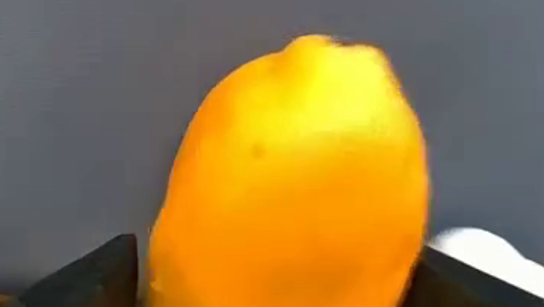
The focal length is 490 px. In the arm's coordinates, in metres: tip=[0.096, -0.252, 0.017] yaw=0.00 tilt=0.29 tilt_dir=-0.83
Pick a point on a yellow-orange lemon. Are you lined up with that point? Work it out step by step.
Yellow-orange lemon: at (289, 210)
Going straight down, the gripper lands at: (247, 256)
Offset right in the picture ≈ 0.000 m
Offset up in the picture ≈ 0.028 m
Picture right, in the arm's axes = (cos(yaw), sin(yaw)) = (cos(0.00), sin(0.00)) = (1.000, 0.000)
Picture up, in the arm's axes = (-sin(yaw), cos(yaw)) = (0.000, 1.000)
Move = offset right × picture right + offset up × picture up = 0.000 × (1.000, 0.000) + 0.028 × (0.000, 1.000) = (0.000, 0.028) m
Goal = tip + move = (0.096, -0.252) + (0.000, 0.028) = (0.096, -0.224) m
Length of the move = √(0.000² + 0.028²) = 0.028 m
Lined up (within 0.02 m)? 0.028 ≥ 0.02, so no
